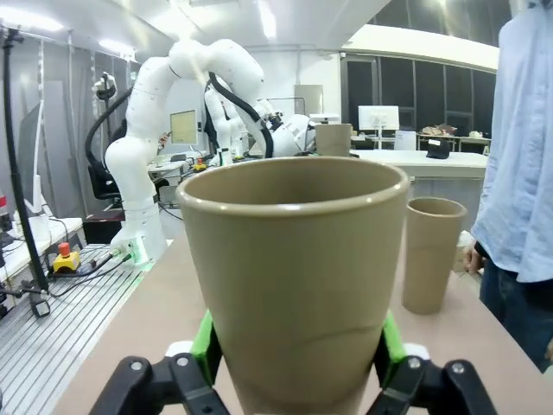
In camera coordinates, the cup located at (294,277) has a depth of 0.07 meters.
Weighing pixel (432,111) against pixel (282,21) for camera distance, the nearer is pixel (282,21).
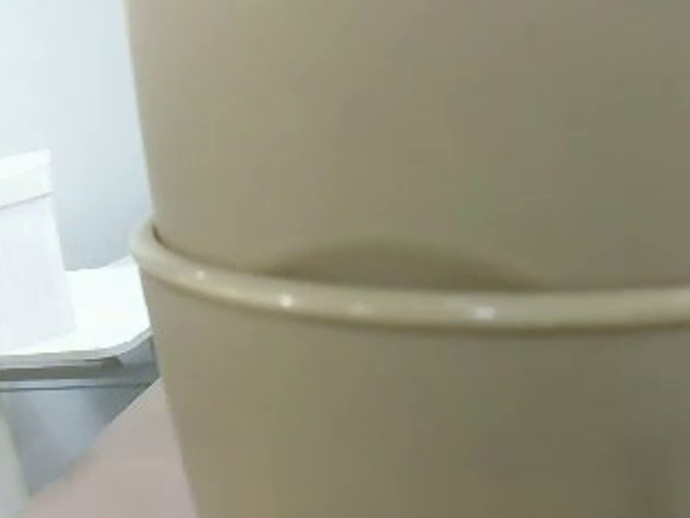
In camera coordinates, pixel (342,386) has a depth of 0.06 meters.
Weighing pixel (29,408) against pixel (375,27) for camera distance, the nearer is pixel (375,27).
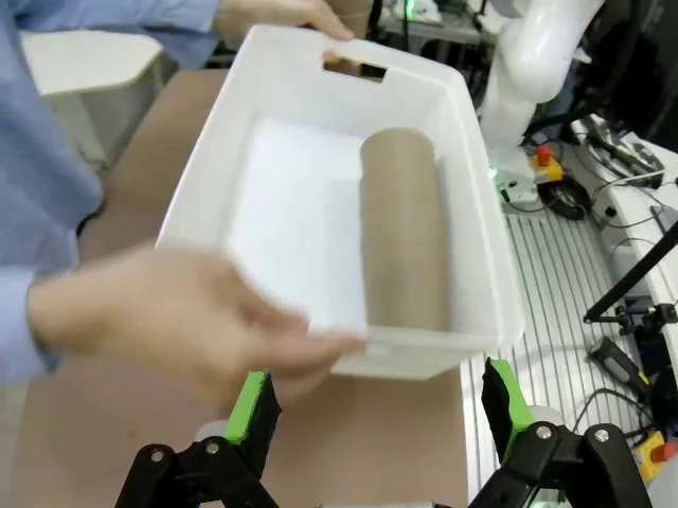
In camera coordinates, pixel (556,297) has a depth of 0.72 meters.
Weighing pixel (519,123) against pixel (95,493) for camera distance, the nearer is pixel (95,493).
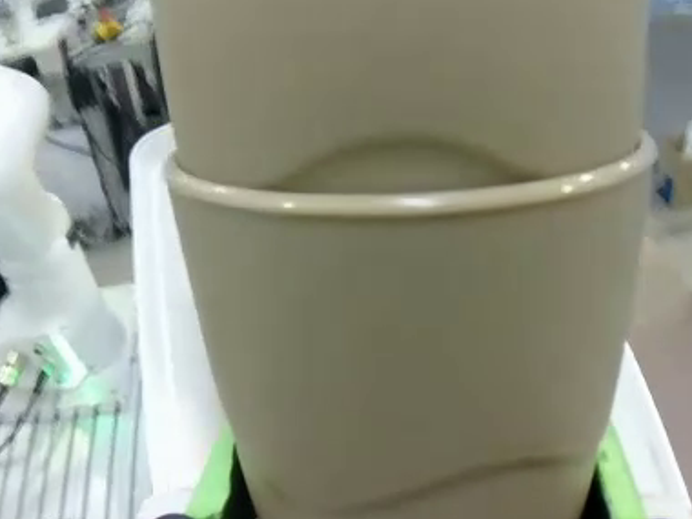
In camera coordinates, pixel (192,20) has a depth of 0.07 meters.
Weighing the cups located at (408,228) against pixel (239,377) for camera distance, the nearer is the cups located at (408,228).
